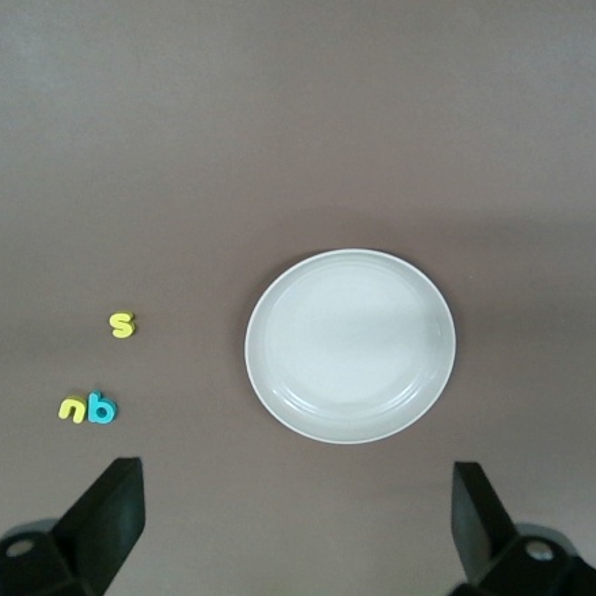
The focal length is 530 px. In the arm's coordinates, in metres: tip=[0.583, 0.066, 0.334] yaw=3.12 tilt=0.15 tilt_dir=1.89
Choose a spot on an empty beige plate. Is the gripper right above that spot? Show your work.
Empty beige plate: at (352, 346)
Going straight down, the gripper lands at: (303, 260)
Error right in the image ≈ 0.045 m
Error up in the image ≈ -0.092 m
Image right, in the arm's axes = (cos(yaw), sin(yaw)) = (cos(3.12), sin(3.12)) = (-1.000, 0.022)
Image up, in the arm's axes = (-sin(yaw), cos(yaw)) = (-0.022, -1.000)
Move = error right · image right + error up · image up = 0.045 · (-1.000, 0.022) + (-0.092) · (-0.022, -1.000) = (-0.043, 0.093) m
Goal = tip + move = (0.583, 0.066) + (-0.043, 0.093) = (0.540, 0.159) m
Distance to move = √((-0.043)² + 0.093²) = 0.102 m
Lined up (within 0.02 m)? 0.102 ≥ 0.02, so no
